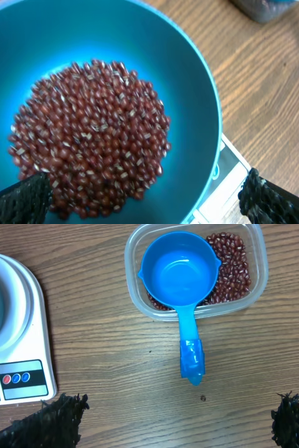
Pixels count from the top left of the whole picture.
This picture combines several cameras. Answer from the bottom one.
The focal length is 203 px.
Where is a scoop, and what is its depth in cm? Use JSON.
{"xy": [179, 276], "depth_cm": 26.8}
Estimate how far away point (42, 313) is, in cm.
29.0
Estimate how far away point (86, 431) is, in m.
0.31
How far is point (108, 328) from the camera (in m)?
0.30
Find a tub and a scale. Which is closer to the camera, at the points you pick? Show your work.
Tub: pixel (257, 261), depth ≈ 23.3 cm
Scale: pixel (20, 311), depth ≈ 27.1 cm
Depths: 23.3 < 27.1
Closer to the camera: tub
